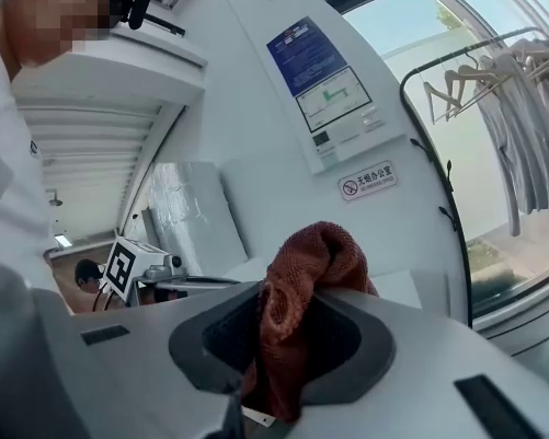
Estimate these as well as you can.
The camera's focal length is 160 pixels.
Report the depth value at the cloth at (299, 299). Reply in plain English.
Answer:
86 mm from the camera.
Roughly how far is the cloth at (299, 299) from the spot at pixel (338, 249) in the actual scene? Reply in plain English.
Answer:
~38 mm
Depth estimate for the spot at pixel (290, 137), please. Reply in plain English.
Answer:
It's 766 mm away.
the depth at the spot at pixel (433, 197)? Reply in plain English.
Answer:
The depth is 484 mm.
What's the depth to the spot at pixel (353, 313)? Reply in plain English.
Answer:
Estimated at 66 mm.
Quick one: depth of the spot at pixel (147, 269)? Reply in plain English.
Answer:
The depth is 183 mm.
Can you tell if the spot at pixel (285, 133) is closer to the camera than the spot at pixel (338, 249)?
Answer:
No.
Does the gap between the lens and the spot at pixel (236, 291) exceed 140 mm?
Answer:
No.
